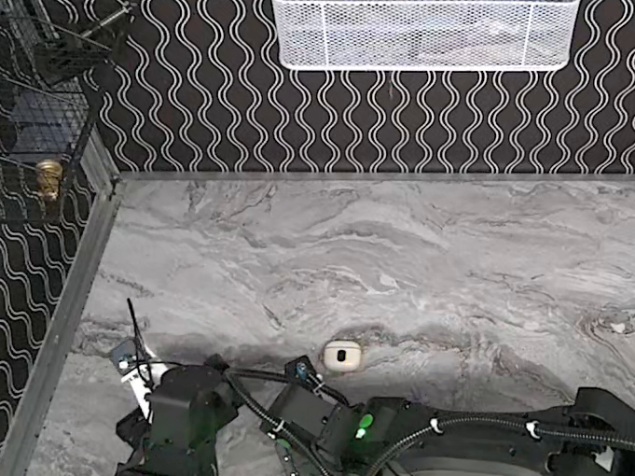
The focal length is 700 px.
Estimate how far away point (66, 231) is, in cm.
114.0
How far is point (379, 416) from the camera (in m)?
0.675
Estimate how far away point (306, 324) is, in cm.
104.0
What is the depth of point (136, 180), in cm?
125.0
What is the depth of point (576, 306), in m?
1.067
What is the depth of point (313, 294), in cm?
107.8
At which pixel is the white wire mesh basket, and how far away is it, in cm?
(482, 18), 96.7 cm
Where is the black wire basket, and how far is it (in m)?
(0, 115), 0.952 m
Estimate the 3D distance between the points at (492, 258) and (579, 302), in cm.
15.4
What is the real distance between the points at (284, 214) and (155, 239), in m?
0.215
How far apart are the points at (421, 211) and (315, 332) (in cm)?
29.0
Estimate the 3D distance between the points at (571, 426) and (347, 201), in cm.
72.3
